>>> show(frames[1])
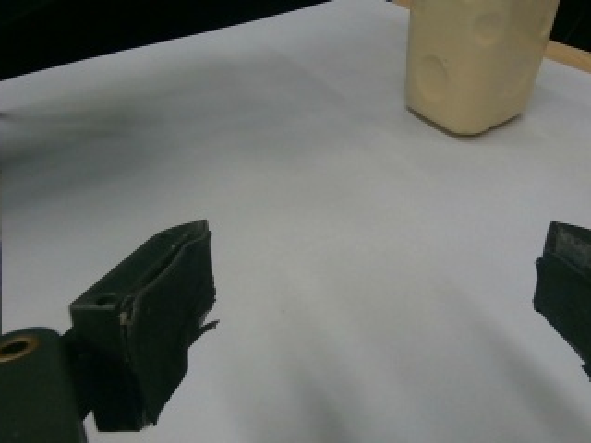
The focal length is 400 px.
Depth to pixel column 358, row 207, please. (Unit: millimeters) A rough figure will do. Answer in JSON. {"estimate_mm": 259}
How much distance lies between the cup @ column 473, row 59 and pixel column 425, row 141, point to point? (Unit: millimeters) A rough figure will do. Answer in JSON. {"estimate_mm": 69}
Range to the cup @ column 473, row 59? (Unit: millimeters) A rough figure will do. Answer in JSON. {"estimate_mm": 254}
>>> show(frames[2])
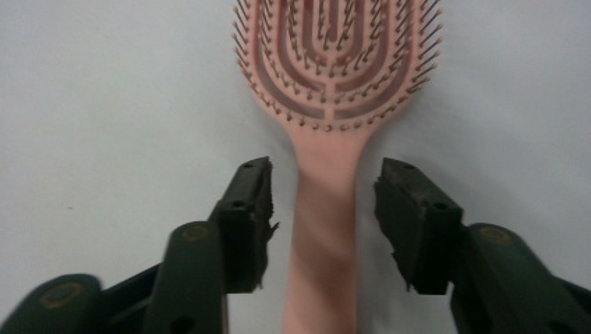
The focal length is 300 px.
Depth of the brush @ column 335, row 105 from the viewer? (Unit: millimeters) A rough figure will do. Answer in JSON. {"estimate_mm": 110}
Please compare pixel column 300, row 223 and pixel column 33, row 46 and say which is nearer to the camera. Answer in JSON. {"estimate": "pixel column 300, row 223"}
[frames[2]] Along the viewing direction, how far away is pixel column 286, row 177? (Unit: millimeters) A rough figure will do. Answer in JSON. {"estimate_mm": 124}
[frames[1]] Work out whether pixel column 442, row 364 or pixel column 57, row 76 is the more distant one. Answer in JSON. {"estimate": "pixel column 57, row 76"}
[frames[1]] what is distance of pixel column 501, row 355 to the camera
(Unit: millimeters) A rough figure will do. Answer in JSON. {"estimate_mm": 175}
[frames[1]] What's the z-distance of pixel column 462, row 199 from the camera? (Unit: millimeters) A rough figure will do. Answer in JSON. {"estimate_mm": 252}
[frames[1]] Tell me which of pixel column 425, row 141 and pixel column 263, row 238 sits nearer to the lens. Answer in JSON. {"estimate": "pixel column 263, row 238"}
